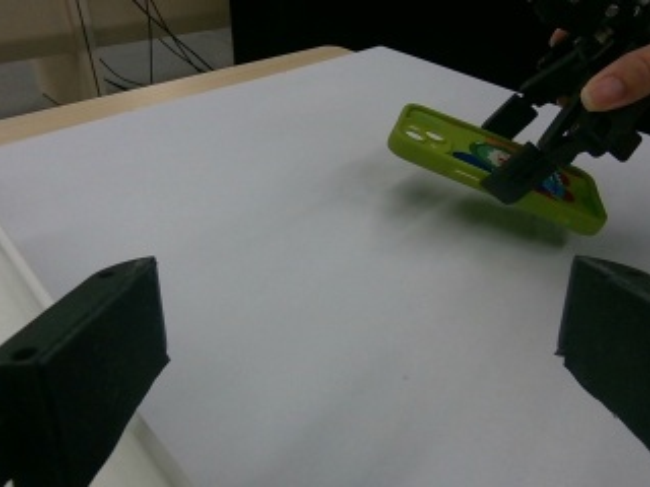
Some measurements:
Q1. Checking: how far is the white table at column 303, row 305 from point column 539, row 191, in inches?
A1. 6.7

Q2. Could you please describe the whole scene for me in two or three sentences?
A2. A black gripper at the upper right, with a person's fingers on it, holds a green phone case above a white surface. The dark jaws of another gripper appear at the left and right edges of the photo. Some thin dark cables can be seen in the background at the upper left.

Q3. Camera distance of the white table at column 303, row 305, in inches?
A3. 10.1

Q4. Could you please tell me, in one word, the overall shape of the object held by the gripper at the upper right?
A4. Rectangular

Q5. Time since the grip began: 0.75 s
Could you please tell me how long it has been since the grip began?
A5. 0.75 s

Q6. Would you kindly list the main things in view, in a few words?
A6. Phone case, grippers, fingers, white tabletop, cables

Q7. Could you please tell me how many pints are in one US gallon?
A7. 8 pints

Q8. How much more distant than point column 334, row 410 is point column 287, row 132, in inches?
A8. 9.1

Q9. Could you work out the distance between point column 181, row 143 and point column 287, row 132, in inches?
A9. 4.0

